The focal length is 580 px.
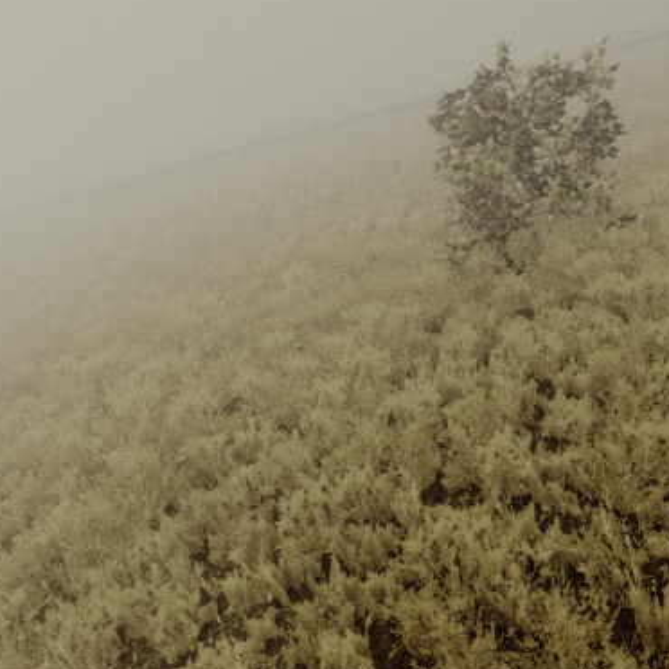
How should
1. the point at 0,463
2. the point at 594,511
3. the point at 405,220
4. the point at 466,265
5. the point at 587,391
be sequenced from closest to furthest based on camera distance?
the point at 594,511
the point at 587,391
the point at 0,463
the point at 466,265
the point at 405,220

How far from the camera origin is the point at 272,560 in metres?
5.25

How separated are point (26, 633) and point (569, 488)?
4.74m

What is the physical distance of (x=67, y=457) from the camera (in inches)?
260

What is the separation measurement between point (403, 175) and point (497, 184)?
906cm

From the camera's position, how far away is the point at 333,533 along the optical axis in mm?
4649

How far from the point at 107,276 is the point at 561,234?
1161 cm

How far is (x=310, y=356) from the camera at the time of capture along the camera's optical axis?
785 cm

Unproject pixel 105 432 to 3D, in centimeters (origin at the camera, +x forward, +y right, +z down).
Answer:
(714, -280, 116)

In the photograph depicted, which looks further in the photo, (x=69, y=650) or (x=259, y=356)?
(x=259, y=356)

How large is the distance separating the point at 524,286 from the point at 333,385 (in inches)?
126

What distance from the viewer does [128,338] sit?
10.6 meters

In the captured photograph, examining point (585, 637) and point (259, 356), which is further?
point (259, 356)

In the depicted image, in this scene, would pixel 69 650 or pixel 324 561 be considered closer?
pixel 69 650

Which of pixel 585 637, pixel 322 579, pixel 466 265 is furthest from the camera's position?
pixel 466 265

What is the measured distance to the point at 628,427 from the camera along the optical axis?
4.68 m

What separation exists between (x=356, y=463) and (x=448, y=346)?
221cm

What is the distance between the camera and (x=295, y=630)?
4.57 meters

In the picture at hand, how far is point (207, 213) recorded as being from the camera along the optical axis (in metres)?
19.1

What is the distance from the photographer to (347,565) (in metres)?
4.78

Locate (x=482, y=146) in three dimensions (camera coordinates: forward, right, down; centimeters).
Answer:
(795, 210, -268)

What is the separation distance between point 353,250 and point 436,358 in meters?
3.92
